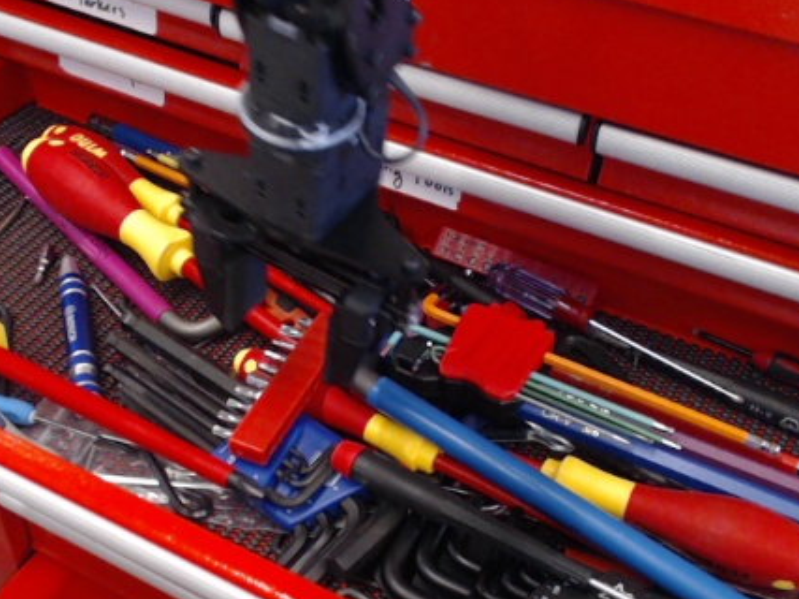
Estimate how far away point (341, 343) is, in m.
0.41
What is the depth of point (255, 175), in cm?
37.4
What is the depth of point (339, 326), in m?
0.40
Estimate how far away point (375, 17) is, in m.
0.33
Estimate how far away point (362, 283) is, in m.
0.39
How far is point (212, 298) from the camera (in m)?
0.43
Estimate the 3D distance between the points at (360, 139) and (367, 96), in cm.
3.1
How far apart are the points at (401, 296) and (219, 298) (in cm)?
8.1
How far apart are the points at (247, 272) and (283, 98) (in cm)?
11.0
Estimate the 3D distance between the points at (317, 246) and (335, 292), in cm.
2.6
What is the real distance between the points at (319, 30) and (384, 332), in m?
0.13
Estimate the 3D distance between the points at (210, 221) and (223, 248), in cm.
1.3
